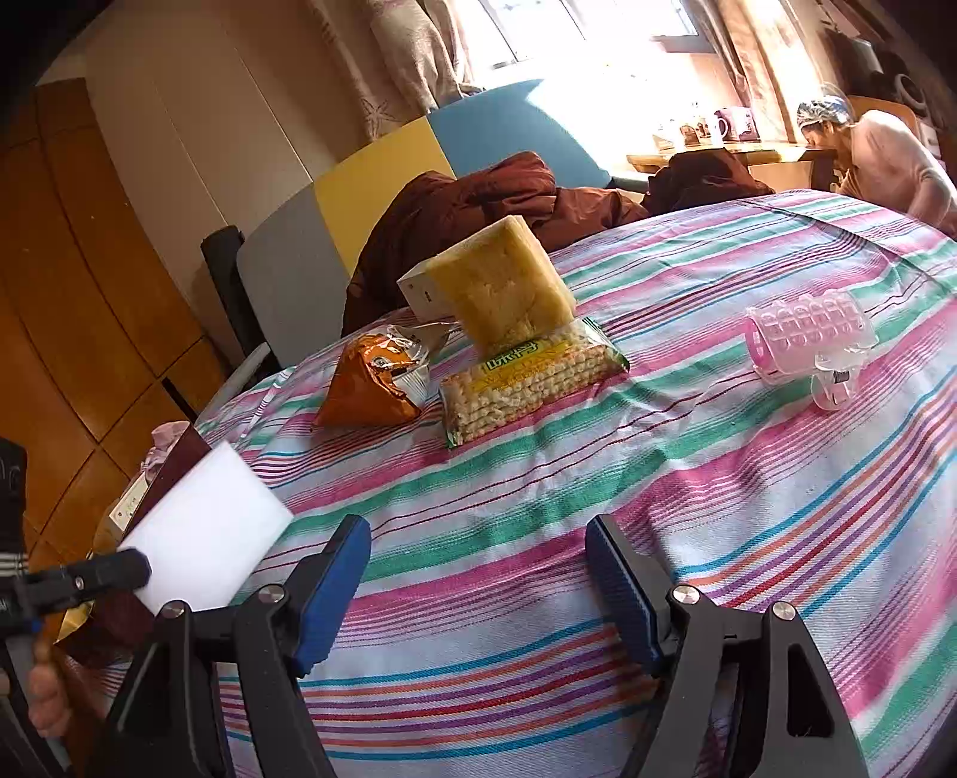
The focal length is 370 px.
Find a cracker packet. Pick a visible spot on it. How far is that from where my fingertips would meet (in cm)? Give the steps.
Where the fingertips would meet: at (480, 522), depth ≈ 12.9 cm
Cracker packet: at (530, 377), depth ≈ 18.3 cm
Forward = object depth − fingertip depth = 18.3 − 12.9 = 5.4 cm
Right of the fingertips ≈ 2.6 cm
Down from the fingertips ≈ -5.8 cm
Straight-line distance = √(forward² + right² + down²) = √(5.4² + 2.6² + (-5.8)²) = 8.3 cm
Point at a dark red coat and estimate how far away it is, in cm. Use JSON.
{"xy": [479, 204], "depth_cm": 34.2}
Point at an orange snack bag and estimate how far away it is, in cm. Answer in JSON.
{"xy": [374, 383], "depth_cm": 20.9}
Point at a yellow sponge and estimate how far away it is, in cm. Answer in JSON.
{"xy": [503, 282], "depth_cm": 19.8}
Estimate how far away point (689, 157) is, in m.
0.341
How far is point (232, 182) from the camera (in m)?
0.930
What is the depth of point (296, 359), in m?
1.056
